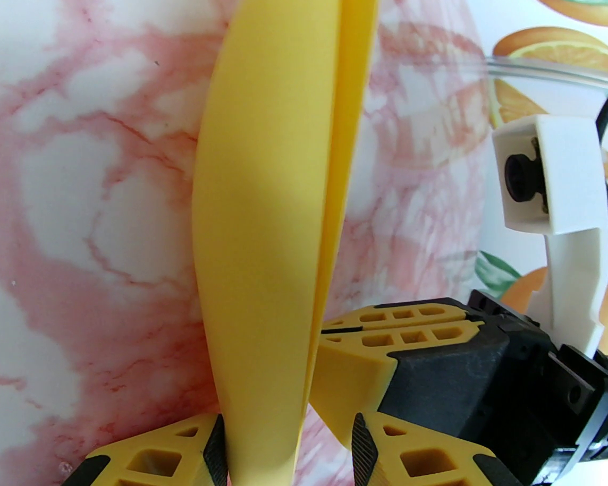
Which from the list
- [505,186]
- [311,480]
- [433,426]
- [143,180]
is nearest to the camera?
[143,180]

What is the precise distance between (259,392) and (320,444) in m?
0.114

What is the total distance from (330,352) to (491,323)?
0.057m

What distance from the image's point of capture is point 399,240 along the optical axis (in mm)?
200

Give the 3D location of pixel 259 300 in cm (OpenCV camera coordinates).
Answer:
(-0.9, 1.1, 6.9)

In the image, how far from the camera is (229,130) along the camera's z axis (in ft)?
0.200

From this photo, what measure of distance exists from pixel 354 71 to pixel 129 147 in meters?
0.047

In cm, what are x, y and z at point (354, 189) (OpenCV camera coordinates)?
(2.1, -2.2, 14.4)

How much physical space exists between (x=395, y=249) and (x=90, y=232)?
6.48 inches

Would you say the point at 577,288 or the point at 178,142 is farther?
the point at 577,288

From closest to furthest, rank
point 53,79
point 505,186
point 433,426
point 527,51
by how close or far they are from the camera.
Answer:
point 53,79
point 433,426
point 505,186
point 527,51

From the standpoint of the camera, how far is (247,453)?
8.1 centimetres

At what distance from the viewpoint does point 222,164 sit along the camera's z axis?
6.3cm

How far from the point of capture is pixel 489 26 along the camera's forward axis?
458 mm

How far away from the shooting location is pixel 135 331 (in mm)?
71

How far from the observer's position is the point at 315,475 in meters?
0.167

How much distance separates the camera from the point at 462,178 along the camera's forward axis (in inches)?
13.62

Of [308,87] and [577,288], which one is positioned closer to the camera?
[308,87]

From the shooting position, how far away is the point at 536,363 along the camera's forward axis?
0.095 m

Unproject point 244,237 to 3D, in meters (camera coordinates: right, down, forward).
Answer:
(-0.011, -0.001, 0.066)

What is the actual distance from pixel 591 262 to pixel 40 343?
16.9 cm

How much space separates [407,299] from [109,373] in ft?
0.673

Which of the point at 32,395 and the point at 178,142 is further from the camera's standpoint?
the point at 178,142
